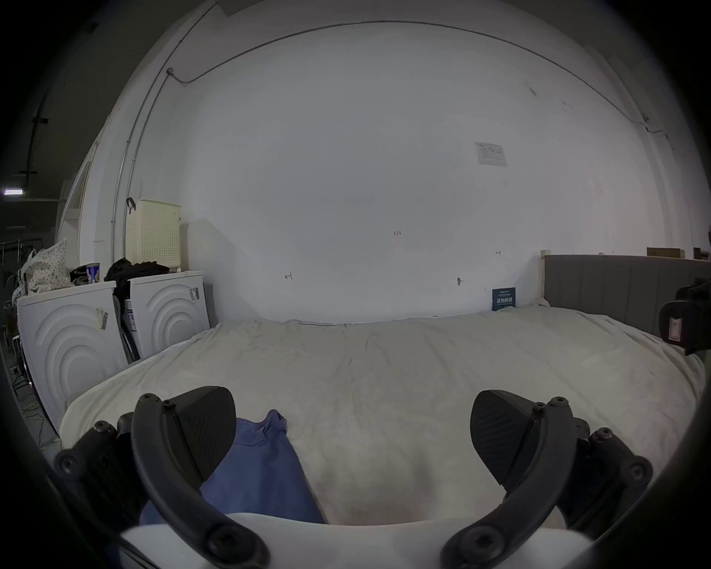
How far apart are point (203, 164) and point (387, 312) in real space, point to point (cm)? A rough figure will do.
Roughly 174 cm.
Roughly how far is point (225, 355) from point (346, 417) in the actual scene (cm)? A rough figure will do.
Roughly 53 cm.
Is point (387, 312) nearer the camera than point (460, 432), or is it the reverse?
Point (460, 432).
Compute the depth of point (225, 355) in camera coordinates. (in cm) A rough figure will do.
Roughly 64 cm.
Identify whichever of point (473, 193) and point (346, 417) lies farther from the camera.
Point (473, 193).
